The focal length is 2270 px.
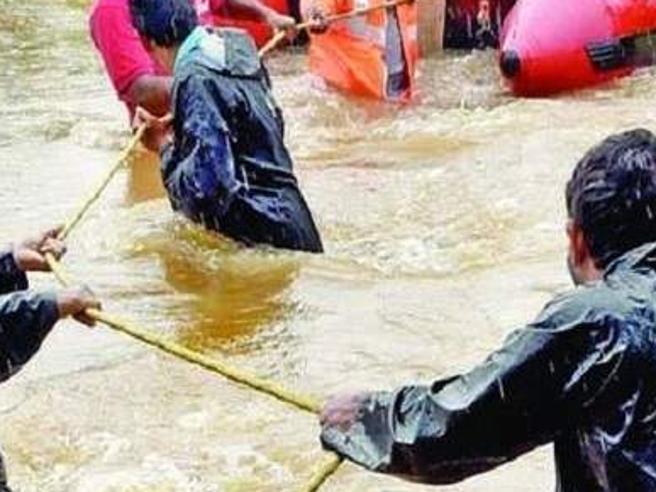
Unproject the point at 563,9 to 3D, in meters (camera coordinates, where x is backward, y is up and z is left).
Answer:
(-9.41, 0.98, -0.98)

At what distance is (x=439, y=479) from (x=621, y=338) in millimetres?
380

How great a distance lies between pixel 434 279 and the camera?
276 inches

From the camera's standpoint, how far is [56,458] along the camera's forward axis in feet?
18.0

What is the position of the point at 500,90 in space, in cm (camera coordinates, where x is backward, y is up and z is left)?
(-958, 65, -73)

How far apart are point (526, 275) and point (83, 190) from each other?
1.85 m

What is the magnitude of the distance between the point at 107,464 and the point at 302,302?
4.51 feet

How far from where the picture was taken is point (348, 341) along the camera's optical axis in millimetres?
6367

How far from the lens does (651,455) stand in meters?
3.25

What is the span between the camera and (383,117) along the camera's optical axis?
9048 mm

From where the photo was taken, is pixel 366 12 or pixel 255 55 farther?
pixel 366 12

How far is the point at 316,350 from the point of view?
630cm

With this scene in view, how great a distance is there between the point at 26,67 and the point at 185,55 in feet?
11.2

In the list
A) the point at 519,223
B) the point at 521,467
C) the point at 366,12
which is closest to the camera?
the point at 521,467

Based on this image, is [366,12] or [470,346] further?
[366,12]

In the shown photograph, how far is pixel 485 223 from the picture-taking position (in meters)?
7.59

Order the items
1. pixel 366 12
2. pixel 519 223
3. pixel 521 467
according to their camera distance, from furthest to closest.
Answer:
pixel 366 12
pixel 519 223
pixel 521 467

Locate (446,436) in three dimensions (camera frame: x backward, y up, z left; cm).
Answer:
(-331, -28, -17)

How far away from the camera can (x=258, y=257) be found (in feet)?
22.7

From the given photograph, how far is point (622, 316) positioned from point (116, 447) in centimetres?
254

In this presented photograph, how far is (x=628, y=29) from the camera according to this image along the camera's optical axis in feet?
31.3

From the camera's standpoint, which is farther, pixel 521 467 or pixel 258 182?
pixel 258 182

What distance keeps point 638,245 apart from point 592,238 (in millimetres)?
69
